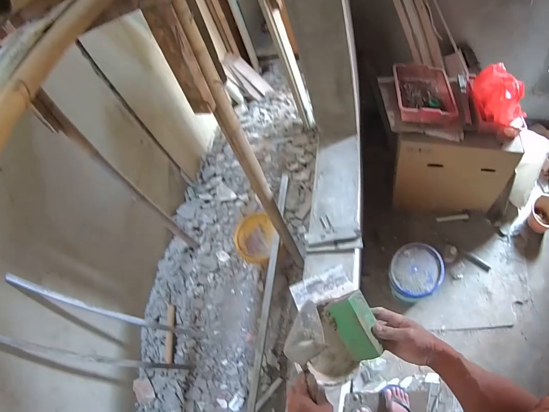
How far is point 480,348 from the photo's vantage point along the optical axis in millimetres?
1434

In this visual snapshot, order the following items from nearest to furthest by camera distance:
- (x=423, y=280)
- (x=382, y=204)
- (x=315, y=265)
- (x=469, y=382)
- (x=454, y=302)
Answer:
1. (x=469, y=382)
2. (x=315, y=265)
3. (x=423, y=280)
4. (x=454, y=302)
5. (x=382, y=204)

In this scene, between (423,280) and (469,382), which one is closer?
(469,382)

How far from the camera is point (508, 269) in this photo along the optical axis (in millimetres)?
1554

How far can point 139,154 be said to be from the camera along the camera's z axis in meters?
1.975

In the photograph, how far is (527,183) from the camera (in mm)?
1449

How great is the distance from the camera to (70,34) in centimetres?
39.6

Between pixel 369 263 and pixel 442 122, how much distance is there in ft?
3.234

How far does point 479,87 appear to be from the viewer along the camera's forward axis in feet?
4.008

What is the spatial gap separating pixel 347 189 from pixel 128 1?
95.4 centimetres

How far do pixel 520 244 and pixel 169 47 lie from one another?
87.39 inches

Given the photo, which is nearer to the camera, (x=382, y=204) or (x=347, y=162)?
(x=347, y=162)

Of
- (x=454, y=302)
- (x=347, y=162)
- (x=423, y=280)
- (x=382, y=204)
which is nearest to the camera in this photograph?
(x=347, y=162)

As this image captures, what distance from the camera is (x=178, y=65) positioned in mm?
695

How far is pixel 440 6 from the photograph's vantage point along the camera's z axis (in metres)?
1.239

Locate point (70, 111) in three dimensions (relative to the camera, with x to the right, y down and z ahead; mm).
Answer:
(-1215, -549, 1498)

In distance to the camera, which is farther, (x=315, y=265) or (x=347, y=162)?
(x=347, y=162)

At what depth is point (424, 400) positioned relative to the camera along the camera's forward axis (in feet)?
3.276

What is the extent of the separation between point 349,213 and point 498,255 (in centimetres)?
130.1

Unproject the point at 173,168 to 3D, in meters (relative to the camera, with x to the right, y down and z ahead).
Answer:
(-0.775, -0.282, 2.294)

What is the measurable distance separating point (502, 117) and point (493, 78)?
19.0cm

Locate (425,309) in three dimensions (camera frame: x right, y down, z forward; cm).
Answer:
(90.3, 62.9, 164.3)

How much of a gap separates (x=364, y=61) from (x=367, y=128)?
0.465m
